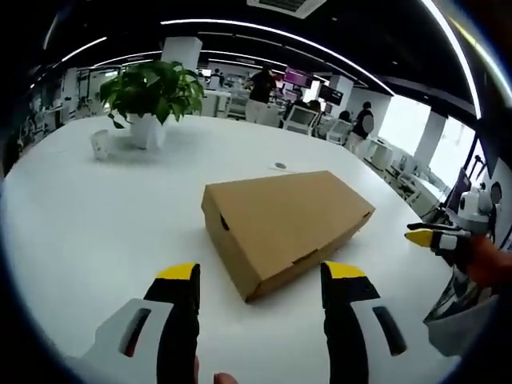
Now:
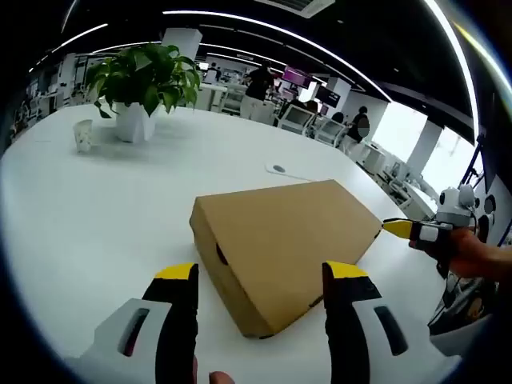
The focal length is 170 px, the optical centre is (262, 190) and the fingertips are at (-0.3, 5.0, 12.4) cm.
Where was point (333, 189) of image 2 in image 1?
[326, 178]
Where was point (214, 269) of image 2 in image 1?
[219, 239]
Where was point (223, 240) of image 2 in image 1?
[229, 218]
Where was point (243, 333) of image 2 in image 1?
[244, 297]
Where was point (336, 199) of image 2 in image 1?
[329, 187]
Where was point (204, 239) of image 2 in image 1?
[211, 216]
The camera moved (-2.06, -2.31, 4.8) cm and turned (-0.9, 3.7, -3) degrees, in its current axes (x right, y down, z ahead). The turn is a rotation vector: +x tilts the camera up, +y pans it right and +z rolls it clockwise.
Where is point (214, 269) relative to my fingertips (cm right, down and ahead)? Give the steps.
Same point in image 1: (219, 239)
Lens distortion: too large to triangulate
Depth by eye ≈ 16.2 cm
Right of the camera ≈ -5.0 cm
Down from the camera ≈ 8.3 cm
Offset = (right, down, depth) - fingertips = (-5.0, 8.3, 16.2) - (-0.3, 5.0, 12.4) = (-4.7, 3.3, 3.8) cm
Between the fingers? no
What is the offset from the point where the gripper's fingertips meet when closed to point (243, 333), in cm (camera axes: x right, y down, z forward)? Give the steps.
Same point in image 1: (244, 297)
Lens distortion: too large to triangulate
Depth by eye ≈ 13.6 cm
Right of the camera ≈ -2.0 cm
Down from the camera ≈ 15.6 cm
Offset = (right, down, depth) - fingertips = (-2.0, 15.6, 13.6) - (-0.3, 5.0, 12.4) = (-1.7, 10.6, 1.2) cm
Between the fingers? no
